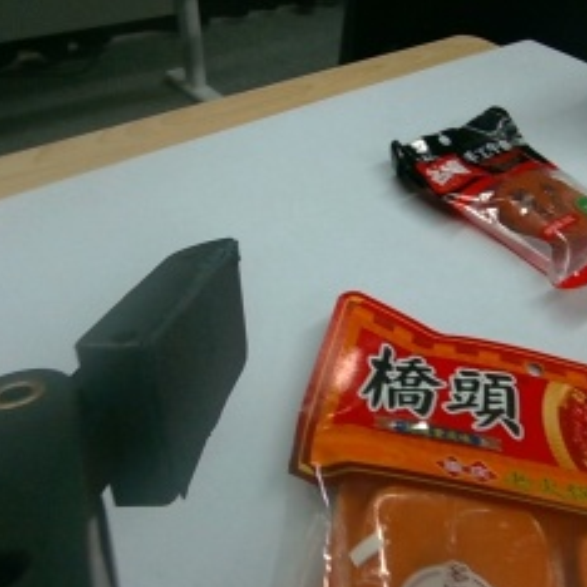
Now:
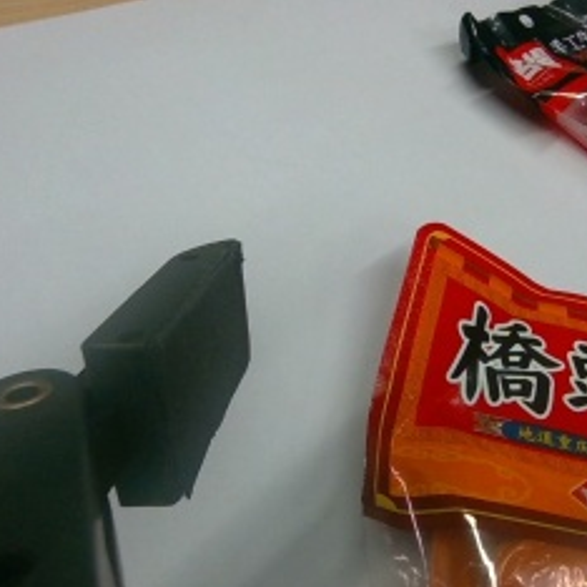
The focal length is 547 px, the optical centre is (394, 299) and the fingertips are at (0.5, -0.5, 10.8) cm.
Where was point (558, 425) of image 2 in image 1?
[435, 422]
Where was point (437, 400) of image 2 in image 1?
[349, 407]
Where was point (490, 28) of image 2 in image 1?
[414, 149]
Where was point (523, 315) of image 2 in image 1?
[420, 351]
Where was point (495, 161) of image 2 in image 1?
[413, 246]
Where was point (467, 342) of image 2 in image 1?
[375, 371]
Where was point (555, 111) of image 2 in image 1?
[462, 206]
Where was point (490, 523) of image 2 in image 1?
[372, 477]
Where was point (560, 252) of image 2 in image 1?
[456, 308]
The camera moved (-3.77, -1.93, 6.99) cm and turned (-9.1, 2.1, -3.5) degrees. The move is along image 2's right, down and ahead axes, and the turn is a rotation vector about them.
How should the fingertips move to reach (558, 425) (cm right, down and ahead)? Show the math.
In image 1: (435, 422)
Lens distortion: small
Corrected for the turn = (435, 422) rotated by (9.1, -2.1, 3.5) degrees = (409, 335)
Shift in x = 409 - 558 = -149 px
Pixels from centre = 409 - 394 = 15 px
Depth = (focal length * move right - pixels from centre * move ahead) / shift = (547 * (-3.77) - 15 * 6.99) / (-149) = (-2062.19 - 104.85) / (-149) = -2167.04 / (-149) = 14.5 cm
Right of the camera = (x - centre x) * depth / focal length = (558 - 394) * 14.5 / 547 = 4.3 cm
Down from the camera = (y - centre y) * depth / focal length = (425 - 299) * 14.5 / 547 = 3.3 cm
From the fingertips = (right, down, depth) - fingertips = (4.3, 3.3, 14.5) - (0.5, -0.5, 10.8) = (3.8, 3.8, 3.7) cm
Between the fingers? no
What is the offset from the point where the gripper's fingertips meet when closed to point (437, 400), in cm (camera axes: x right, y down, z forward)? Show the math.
In image 1: (349, 407)
Lens distortion: small
Corrected for the turn = (349, 407) rotated by (9.1, -2.1, 3.5) degrees = (326, 316)
Shift in x = 326 - 437 = -111 px
Pixels from centre = 326 - 394 = -68 px
Depth = (focal length * move right - pixels from centre * move ahead) / shift = (547 * (-3.77) - (-68) * 6.99) / (-111) = (-2062.19 - (-475.32)) / (-111) = -1586.87 / (-111) = 14.3 cm
Right of the camera = (x - centre x) * depth / focal length = (437 - 394) * 14.3 / 547 = 1.1 cm
Down from the camera = (y - centre y) * depth / focal length = (400 - 299) * 14.3 / 547 = 2.6 cm
From the fingertips = (right, down, depth) - fingertips = (1.1, 2.6, 14.3) - (0.5, -0.5, 10.8) = (0.6, 3.1, 3.5) cm
Between the fingers? no
